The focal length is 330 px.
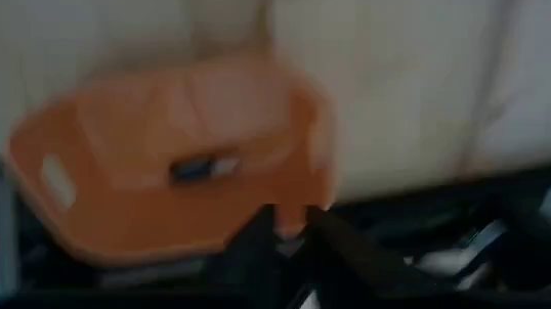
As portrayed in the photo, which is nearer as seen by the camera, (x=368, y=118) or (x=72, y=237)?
(x=72, y=237)

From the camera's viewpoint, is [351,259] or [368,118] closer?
[351,259]

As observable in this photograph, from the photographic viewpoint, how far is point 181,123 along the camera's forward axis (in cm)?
21.6

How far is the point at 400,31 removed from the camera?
199mm

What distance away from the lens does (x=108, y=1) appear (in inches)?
6.63

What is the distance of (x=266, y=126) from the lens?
0.226m

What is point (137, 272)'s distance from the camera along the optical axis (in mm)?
275

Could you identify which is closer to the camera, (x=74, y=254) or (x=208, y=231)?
(x=208, y=231)

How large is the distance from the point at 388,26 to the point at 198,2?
0.109 meters

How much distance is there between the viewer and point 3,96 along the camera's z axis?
7.46 inches

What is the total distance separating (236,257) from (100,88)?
0.170 m

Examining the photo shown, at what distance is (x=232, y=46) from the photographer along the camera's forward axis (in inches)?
7.53

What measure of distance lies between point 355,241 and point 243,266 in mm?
27

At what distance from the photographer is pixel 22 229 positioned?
0.227 meters

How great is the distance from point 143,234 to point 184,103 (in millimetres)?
88

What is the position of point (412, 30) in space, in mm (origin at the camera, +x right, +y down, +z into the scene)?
(80, -73, 200)

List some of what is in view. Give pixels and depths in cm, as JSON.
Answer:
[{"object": "orange tray", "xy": [164, 167], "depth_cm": 22.8}]

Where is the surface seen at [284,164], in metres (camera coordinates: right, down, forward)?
(0.006, 0.007, 0.230)
